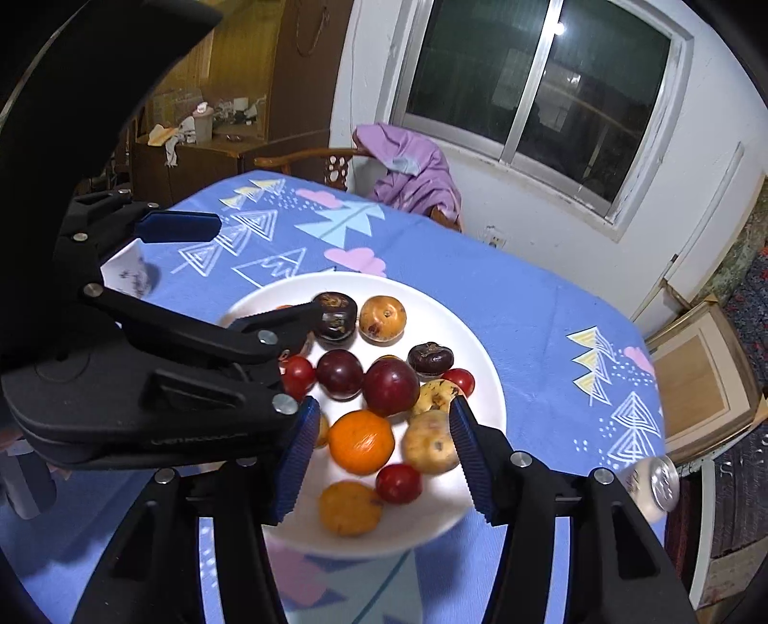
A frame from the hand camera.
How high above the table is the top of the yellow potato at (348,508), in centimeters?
4.2 cm

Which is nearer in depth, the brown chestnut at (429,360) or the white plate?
the white plate

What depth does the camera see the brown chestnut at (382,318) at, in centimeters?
26.4 cm

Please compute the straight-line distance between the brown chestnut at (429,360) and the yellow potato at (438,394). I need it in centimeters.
4.2 cm

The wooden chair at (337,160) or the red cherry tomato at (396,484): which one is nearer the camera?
the red cherry tomato

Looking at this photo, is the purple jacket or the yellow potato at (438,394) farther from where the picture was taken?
the purple jacket

